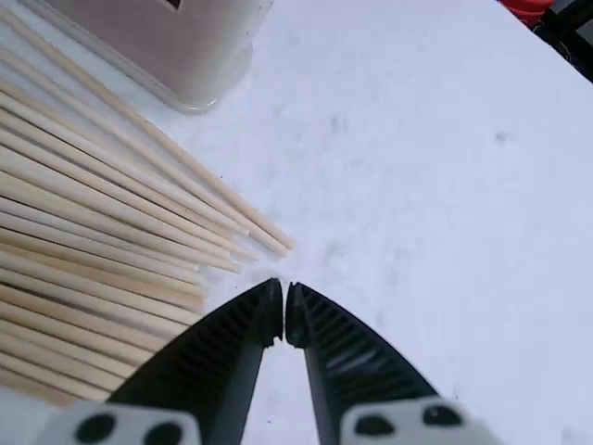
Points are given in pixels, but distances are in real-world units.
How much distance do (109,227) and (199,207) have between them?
0.139 feet

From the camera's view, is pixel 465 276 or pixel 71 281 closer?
pixel 71 281

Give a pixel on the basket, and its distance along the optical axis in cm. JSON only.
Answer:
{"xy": [176, 56], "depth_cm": 20.1}

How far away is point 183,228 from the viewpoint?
20.7 centimetres

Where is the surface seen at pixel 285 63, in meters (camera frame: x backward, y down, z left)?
(-0.266, -0.101, 0.013)

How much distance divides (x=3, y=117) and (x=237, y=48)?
110 millimetres

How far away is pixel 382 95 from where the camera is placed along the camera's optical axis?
0.29 m

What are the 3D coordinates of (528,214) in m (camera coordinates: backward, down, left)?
(-0.324, -0.006, -0.172)

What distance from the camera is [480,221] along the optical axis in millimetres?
299

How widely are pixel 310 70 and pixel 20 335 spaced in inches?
8.41

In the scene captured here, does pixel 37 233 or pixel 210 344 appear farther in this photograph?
pixel 37 233

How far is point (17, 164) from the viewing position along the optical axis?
18.2 cm

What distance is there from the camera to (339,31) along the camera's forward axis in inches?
11.65

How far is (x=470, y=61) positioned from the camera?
355 millimetres

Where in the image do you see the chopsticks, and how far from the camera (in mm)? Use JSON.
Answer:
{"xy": [92, 241], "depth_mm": 188}

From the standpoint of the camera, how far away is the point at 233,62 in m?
0.22

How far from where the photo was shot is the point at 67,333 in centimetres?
17.3

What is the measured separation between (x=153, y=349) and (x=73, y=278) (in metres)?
0.05

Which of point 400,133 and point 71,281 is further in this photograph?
point 400,133
